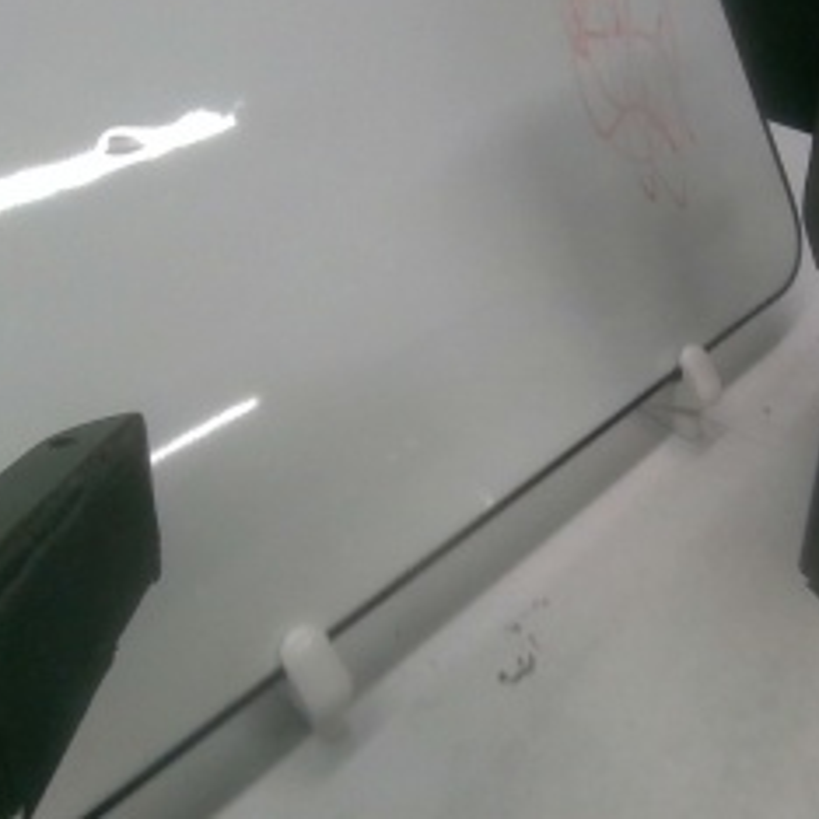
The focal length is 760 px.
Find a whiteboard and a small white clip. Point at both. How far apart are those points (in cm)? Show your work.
Whiteboard: at (351, 222), depth: about 19.9 cm
Small white clip: at (320, 684), depth: about 17.9 cm
Offset across the image: about 11.4 cm
Depth offset = 19.9 - 17.9 = 2.0 cm
Total distance = sqrt(offset across the image^2 + depth offset^2) = sqrt(11.4^2 + 2.0^2) = 11.6 cm
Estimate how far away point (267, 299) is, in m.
0.184
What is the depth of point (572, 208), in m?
0.245
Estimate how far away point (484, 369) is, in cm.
21.9
